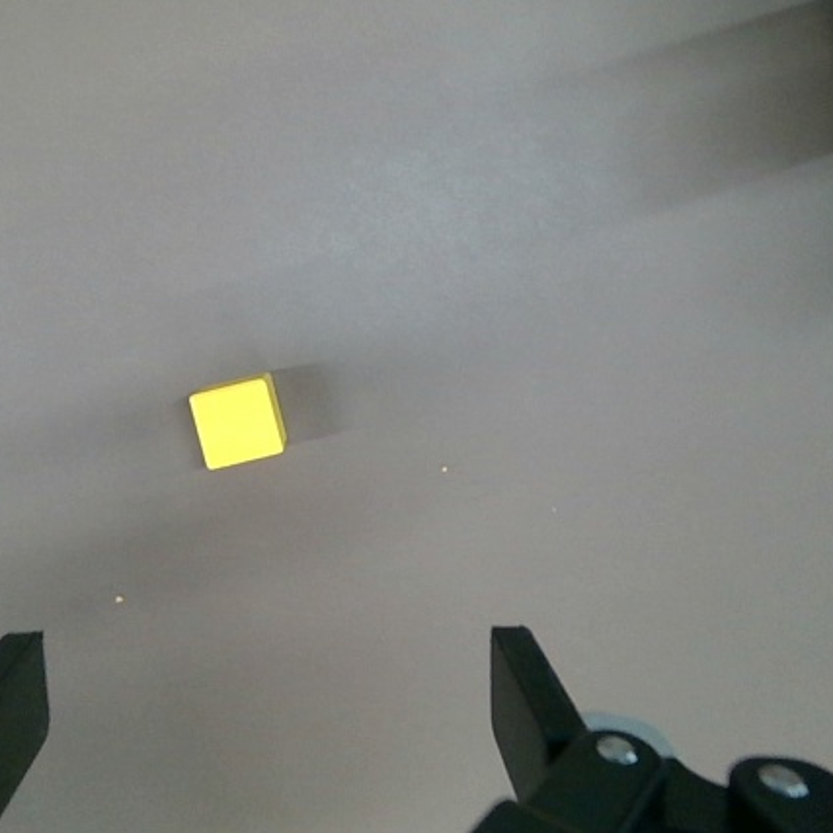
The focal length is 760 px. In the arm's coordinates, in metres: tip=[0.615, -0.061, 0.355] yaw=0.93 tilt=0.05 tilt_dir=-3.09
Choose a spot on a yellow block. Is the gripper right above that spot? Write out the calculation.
Yellow block: pixel (238, 418)
Where the gripper would land: (315, 414)
Error right in the image ≈ -0.046 m
Error up in the image ≈ 0.005 m
Image right, in the arm's axes = (cos(yaw), sin(yaw)) = (cos(0.93), sin(0.93)) = (0.598, 0.802)
Image up, in the arm's axes = (-sin(yaw), cos(yaw)) = (-0.802, 0.598)
Move = error right × image right + error up × image up = -0.046 × (0.598, 0.802) + 0.005 × (-0.802, 0.598) = (-0.032, -0.034) m
New position = tip + move = (0.615, -0.061) + (-0.032, -0.034) = (0.583, -0.095) m
Distance to move = √((-0.032)² + (-0.034)²) = 0.047 m
Lined up (within 0.02 m)? 0.047 ≥ 0.02, so no
